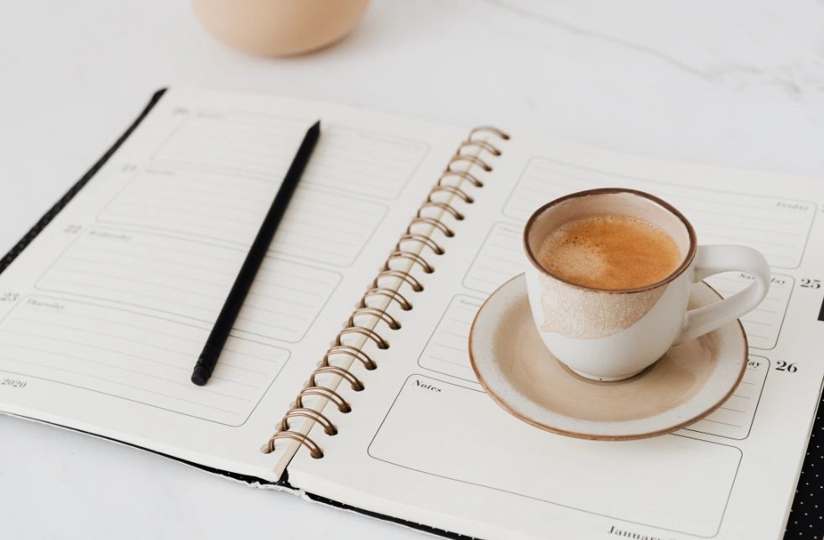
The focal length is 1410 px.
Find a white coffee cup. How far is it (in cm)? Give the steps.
Location: (631, 312)
Edge pixels: (530, 297), (769, 280)
Span in pixels = √((769 - 530)² + (297 - 280)²) = 240 px
Real span ≈ 9.0 cm
Depth = focal length × real span / span in pixels = 1410 × 9.0 / 240 = 52.9 cm
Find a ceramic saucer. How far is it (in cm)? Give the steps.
Location: (595, 400)
Edge pixels: (471, 362), (733, 387)
Span in pixels = √((733 - 471)² + (387 - 362)²) = 263 px
Real span ≈ 10.1 cm
Depth = focal length × real span / span in pixels = 1410 × 10.1 / 263 = 54.1 cm
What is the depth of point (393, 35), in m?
0.83
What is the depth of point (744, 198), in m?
0.63
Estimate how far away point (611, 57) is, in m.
0.79
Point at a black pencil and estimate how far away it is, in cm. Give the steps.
Location: (254, 261)
Edge pixels: (196, 384), (317, 122)
Span in pixels = √((317 - 196)² + (384 - 122)²) = 289 px
Real span ≈ 12.9 cm
Depth = focal length × real span / span in pixels = 1410 × 12.9 / 289 = 62.9 cm
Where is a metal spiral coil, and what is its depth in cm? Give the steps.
Location: (387, 292)
Edge pixels: (266, 453), (492, 128)
Span in pixels = √((492 - 266)² + (453 - 128)²) = 396 px
Real span ≈ 17.2 cm
Depth = focal length × real span / span in pixels = 1410 × 17.2 / 396 = 61.2 cm
